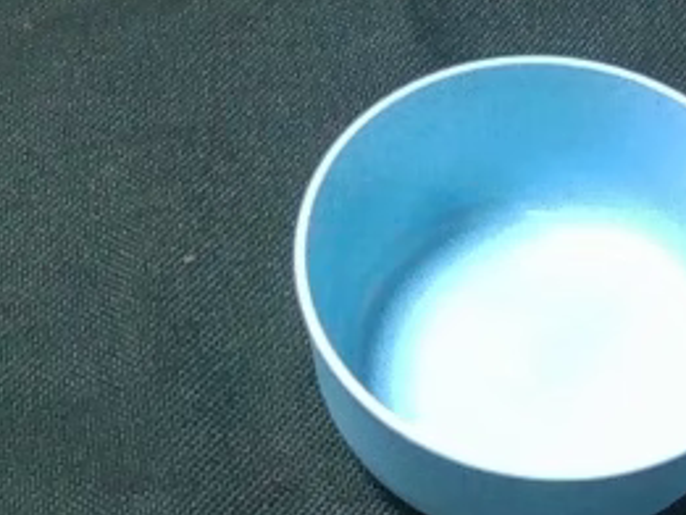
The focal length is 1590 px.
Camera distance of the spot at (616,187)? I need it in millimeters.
about 409 millimetres
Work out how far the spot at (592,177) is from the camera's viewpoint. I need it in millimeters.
about 410 millimetres
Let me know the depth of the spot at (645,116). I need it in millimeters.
about 388 millimetres
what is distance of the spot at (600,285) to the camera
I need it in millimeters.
about 409 millimetres
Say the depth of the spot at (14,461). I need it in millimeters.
about 387 millimetres
